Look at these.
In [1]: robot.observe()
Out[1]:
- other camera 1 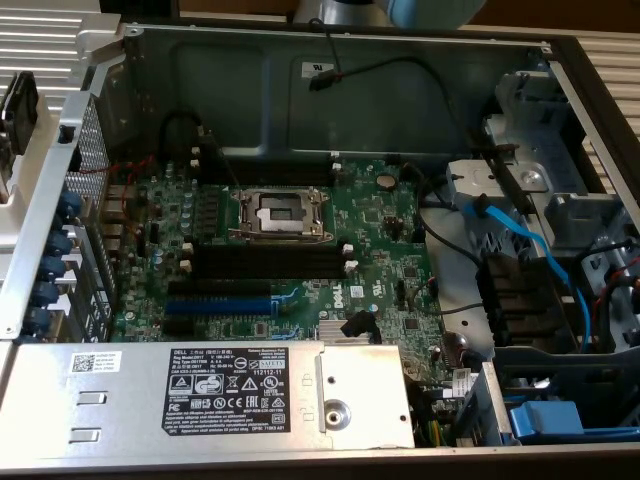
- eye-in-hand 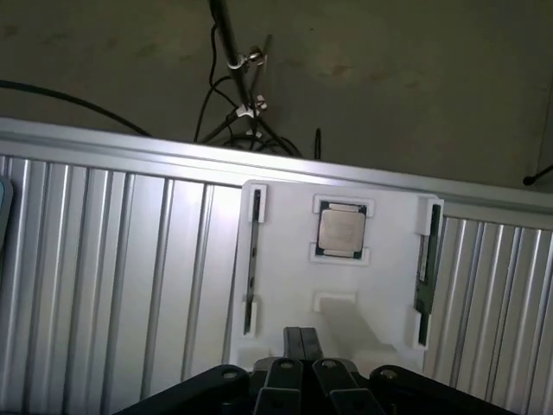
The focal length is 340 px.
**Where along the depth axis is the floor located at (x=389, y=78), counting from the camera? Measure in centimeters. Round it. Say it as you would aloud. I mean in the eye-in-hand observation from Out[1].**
one hundred twenty-one centimetres

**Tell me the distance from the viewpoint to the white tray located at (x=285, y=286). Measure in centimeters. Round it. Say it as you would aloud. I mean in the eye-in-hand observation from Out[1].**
thirty-four centimetres

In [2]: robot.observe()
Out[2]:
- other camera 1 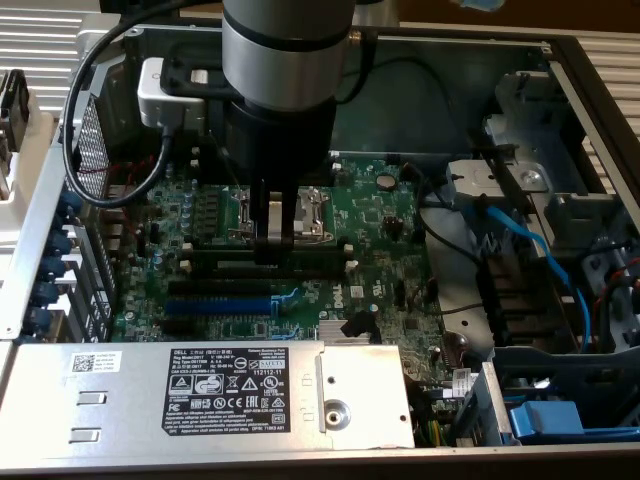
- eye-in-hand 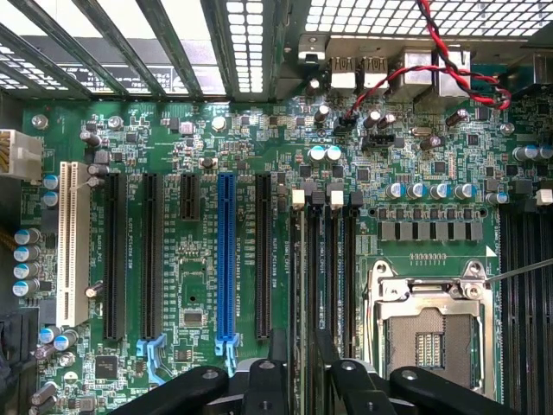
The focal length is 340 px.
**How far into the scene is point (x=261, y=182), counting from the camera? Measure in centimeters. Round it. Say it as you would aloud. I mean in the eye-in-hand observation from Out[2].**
nineteen centimetres

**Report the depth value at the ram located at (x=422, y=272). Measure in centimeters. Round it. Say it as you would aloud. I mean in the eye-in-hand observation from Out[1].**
thirty-three centimetres

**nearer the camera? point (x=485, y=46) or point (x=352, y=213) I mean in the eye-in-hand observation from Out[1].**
point (x=352, y=213)

